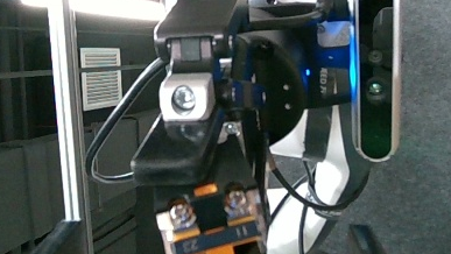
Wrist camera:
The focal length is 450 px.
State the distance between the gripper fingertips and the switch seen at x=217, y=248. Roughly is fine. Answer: 25 mm
